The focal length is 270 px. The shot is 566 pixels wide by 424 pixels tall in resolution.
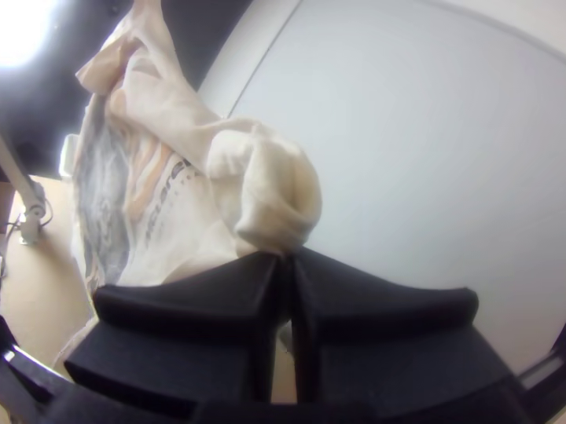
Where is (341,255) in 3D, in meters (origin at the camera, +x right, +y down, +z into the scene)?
(0.187, 0.143, 0.850)

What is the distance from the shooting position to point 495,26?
1.625 feet

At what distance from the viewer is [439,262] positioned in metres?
0.64

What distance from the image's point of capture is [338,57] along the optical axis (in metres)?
0.92

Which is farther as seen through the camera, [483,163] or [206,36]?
[206,36]

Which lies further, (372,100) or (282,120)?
(282,120)

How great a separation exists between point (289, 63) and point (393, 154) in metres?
0.68

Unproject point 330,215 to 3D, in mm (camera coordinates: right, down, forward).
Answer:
(158, 13, 892)

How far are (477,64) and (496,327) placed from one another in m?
0.76

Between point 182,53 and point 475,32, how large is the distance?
1660 millimetres

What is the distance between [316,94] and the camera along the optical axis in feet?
3.21

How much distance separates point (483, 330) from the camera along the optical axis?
53.0 cm

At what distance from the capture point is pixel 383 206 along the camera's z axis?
30.33 inches

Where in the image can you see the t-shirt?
(177, 188)

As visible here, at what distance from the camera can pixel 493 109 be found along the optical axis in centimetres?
54.7

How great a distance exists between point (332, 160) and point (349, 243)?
11.31 inches

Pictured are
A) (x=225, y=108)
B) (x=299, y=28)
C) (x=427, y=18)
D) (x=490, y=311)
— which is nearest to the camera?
(x=490, y=311)

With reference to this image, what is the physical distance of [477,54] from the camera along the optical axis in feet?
1.83
